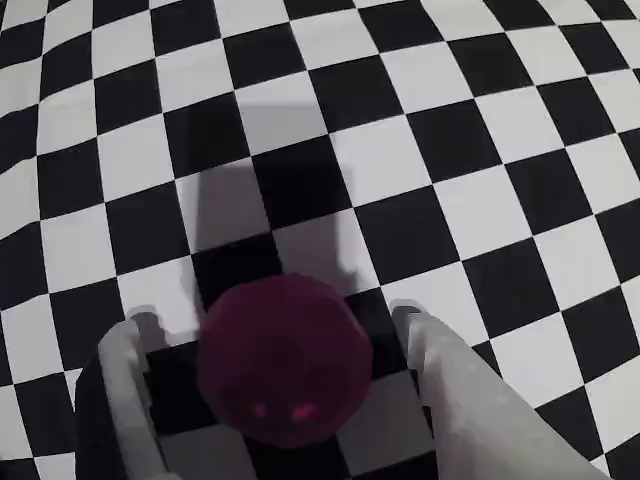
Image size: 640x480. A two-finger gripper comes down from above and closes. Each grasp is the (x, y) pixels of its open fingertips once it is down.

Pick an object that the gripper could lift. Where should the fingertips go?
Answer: [[204, 461], [375, 269]]

